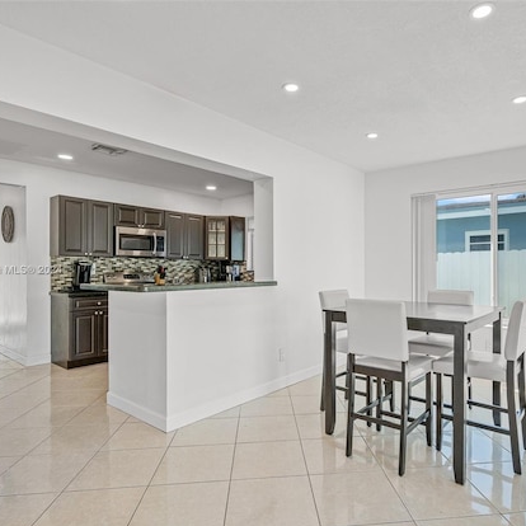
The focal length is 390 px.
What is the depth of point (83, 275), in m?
5.281
